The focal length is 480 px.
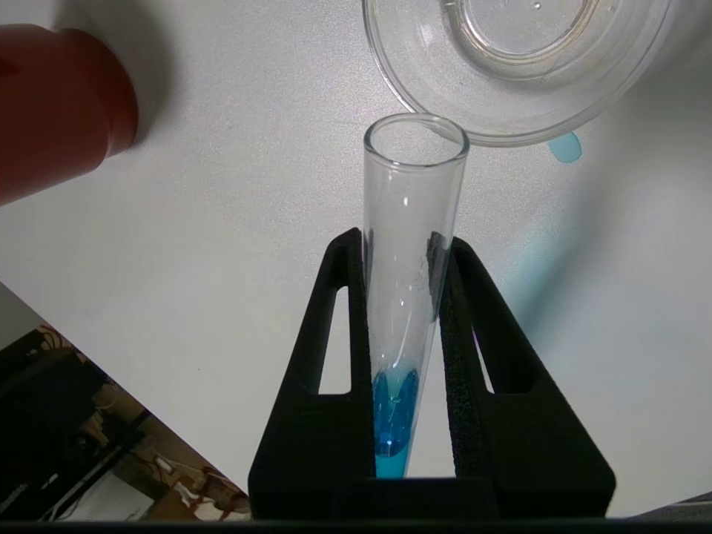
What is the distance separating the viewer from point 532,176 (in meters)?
0.198

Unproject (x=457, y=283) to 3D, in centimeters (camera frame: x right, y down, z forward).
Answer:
(2.4, 0.4, 11.5)

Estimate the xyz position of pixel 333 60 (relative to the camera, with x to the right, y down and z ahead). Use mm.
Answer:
(-10, -92, 212)

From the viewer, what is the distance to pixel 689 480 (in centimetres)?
23.3

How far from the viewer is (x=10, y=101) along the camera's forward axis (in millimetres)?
206

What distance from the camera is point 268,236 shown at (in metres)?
0.277

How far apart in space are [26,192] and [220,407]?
0.222 metres

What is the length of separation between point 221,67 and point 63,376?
1.328m

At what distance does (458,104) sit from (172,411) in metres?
0.367

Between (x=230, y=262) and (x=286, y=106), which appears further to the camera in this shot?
(x=230, y=262)

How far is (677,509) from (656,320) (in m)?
0.124

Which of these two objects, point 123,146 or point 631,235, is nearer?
point 631,235

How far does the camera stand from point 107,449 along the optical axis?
2240mm

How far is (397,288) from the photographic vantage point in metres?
0.114

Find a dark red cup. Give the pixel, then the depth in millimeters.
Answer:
[0,112], 201 millimeters

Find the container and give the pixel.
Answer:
(628,78)

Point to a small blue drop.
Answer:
(564, 147)

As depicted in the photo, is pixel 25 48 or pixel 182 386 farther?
pixel 182 386

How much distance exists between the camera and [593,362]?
225 mm

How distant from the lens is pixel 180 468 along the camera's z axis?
7.415 feet
